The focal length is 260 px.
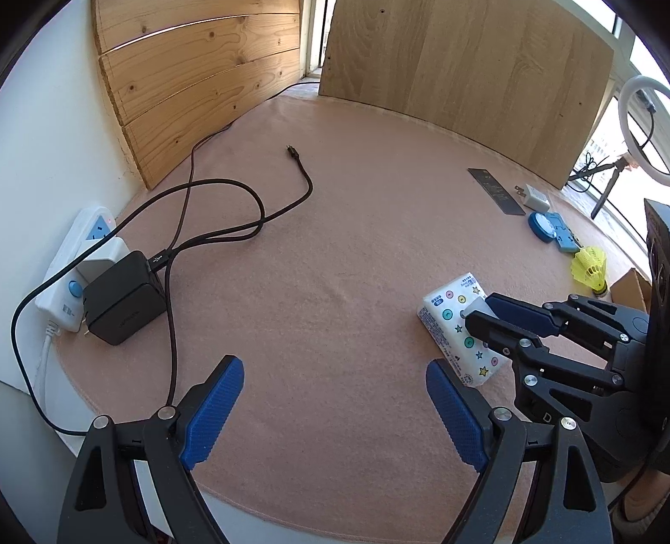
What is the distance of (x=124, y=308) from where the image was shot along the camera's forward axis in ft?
0.456

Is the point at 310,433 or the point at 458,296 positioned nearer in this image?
the point at 310,433

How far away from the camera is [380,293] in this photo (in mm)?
203

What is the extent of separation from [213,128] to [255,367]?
334mm

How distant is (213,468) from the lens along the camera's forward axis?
12.0 cm

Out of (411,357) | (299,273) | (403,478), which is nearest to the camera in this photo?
(403,478)

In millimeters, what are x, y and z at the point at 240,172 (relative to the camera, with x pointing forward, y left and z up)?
(269, 108, 115)

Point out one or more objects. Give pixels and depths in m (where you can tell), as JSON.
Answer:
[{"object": "pink mat", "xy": [334, 260], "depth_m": 0.215}, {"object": "white tissue pack", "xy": [457, 328], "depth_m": 0.164}, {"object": "white power strip", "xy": [60, 302]}, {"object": "black charger", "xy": [122, 302], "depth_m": 0.135}]

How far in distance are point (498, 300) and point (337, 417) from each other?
0.444 ft

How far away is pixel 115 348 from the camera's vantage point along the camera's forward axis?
0.151 meters

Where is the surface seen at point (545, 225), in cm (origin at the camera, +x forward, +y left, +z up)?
(27.4, -29.6, 7.1)

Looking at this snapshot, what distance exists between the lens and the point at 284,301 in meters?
0.191

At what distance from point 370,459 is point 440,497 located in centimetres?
6.4

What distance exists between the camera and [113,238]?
156 millimetres

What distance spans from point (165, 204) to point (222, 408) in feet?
0.798

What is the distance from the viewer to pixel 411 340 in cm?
18.3

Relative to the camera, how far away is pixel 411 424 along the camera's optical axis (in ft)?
0.490

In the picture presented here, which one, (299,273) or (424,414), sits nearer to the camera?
(424,414)
